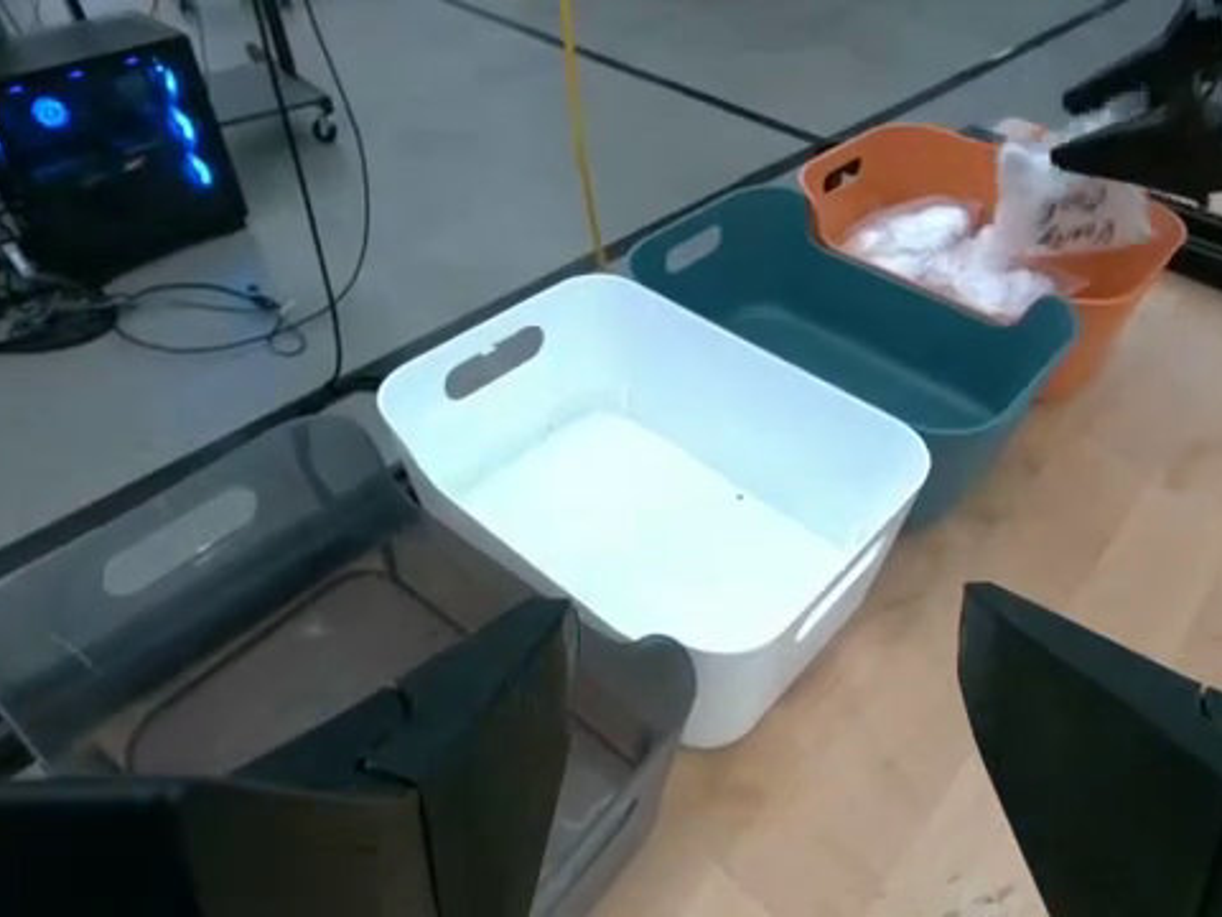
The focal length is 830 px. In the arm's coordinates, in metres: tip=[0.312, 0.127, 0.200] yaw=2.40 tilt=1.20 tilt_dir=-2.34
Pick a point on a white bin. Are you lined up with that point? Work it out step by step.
White bin: pixel (668, 475)
Spot straight below the gripper: below the picture
Gap right in the picture ≈ -0.009 m
Gap up in the picture ≈ 0.240 m
Picture right, in the arm's axes = (cos(yaw), sin(yaw)) = (cos(2.40), sin(2.40)) = (-0.737, 0.675)
Picture up, in the arm's axes = (-sin(yaw), cos(yaw)) = (-0.675, -0.737)
Move = gap right × picture right + gap up × picture up = -0.009 × (-0.737, 0.675) + 0.240 × (-0.675, -0.737) = (-0.155, -0.183) m
Target = tip + move = (0.312, 0.127) + (-0.155, -0.183) = (0.157, -0.056) m
Distance to move = √((-0.155)² + (-0.183)²) = 0.240 m
Lined up (within 0.02 m)? 0.240 ≥ 0.02, so no
